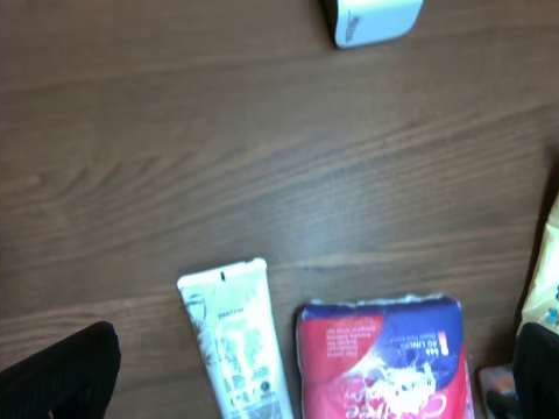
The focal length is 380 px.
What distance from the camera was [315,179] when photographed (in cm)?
36.8

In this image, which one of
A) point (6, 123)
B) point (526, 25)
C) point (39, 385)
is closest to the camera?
point (39, 385)

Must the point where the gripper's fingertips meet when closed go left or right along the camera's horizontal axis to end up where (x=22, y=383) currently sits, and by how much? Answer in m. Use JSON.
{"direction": "left", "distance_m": 0.050}

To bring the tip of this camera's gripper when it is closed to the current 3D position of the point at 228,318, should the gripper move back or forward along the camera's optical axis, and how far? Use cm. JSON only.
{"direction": "forward", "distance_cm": 22.2}

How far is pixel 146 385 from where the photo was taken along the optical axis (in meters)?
0.327

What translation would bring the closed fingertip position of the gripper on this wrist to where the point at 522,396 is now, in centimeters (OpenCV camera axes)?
(4.9, 0.9, -1.3)

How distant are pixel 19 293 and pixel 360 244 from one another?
0.994 feet

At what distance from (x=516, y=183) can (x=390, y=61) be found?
0.185 meters

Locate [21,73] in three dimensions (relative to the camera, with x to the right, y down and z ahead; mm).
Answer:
(-247, -131, 382)

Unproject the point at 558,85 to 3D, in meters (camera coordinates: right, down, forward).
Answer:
(0.313, -0.139, 0.398)

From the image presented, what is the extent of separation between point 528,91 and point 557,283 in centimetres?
21.1

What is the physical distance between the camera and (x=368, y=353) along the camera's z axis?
282mm

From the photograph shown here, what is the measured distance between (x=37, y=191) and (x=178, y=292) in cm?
15.9

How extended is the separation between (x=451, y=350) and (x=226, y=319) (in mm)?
181

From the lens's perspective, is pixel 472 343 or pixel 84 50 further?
pixel 84 50

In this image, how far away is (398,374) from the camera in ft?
0.909

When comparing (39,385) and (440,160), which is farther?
(440,160)

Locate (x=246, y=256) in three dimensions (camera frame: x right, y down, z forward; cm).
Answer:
(-3.0, 4.3, 35.2)

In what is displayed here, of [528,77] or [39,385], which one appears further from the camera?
[528,77]

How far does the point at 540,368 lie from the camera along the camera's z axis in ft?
0.245

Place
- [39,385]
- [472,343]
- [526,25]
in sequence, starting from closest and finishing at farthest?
[39,385] → [472,343] → [526,25]

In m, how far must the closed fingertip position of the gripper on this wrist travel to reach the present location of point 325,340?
0.203

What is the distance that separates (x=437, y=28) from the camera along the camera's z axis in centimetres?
40.7

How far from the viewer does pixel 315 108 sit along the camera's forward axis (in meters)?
0.383

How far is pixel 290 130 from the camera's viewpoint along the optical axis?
1.238ft

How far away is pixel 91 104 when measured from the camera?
14.88 inches

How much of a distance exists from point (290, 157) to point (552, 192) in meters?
0.277
